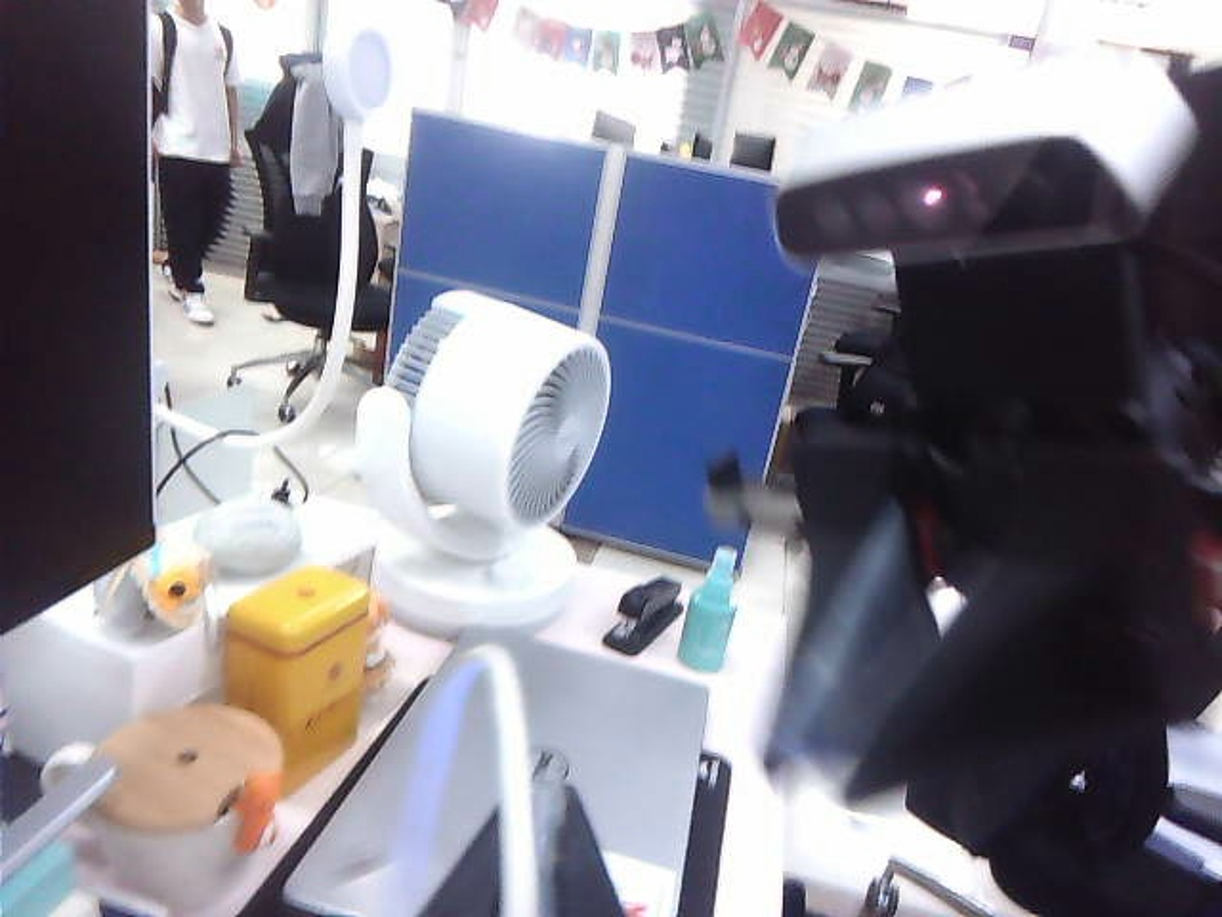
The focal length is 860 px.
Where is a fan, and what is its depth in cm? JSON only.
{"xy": [482, 428], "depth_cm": 73.8}
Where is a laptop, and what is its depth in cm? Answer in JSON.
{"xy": [617, 725], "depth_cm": 69.7}
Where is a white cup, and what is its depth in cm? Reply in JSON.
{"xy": [176, 868], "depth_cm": 47.8}
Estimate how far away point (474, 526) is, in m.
0.841
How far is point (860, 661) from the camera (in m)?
0.163
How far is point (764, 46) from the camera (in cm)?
444.5
